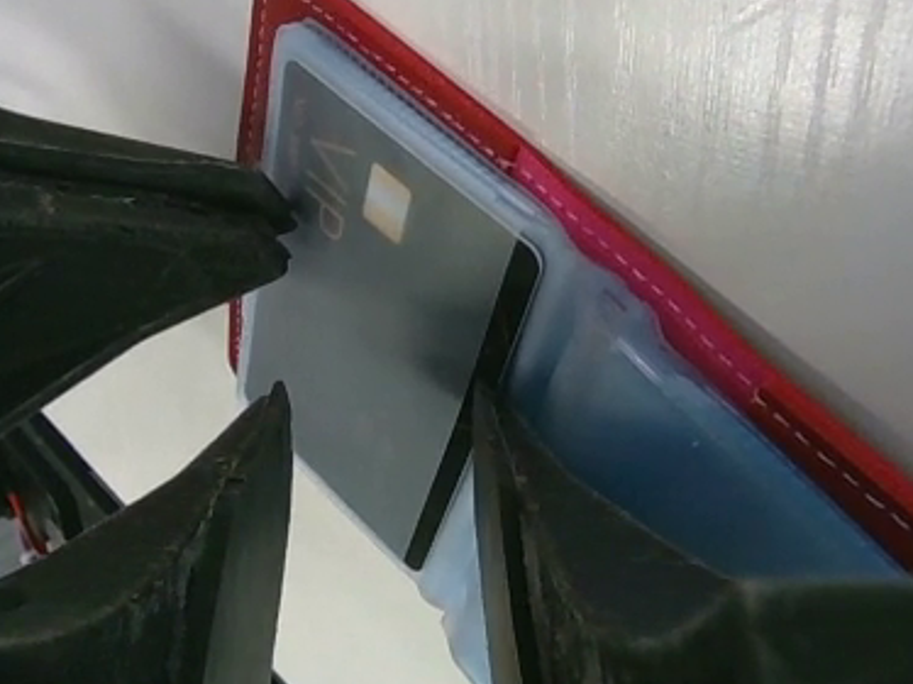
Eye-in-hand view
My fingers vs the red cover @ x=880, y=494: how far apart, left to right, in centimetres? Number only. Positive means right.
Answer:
+5.4
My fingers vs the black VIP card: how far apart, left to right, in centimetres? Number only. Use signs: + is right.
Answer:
+0.3
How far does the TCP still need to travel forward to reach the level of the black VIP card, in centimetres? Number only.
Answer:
1.6
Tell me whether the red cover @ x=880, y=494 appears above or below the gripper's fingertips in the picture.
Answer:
below
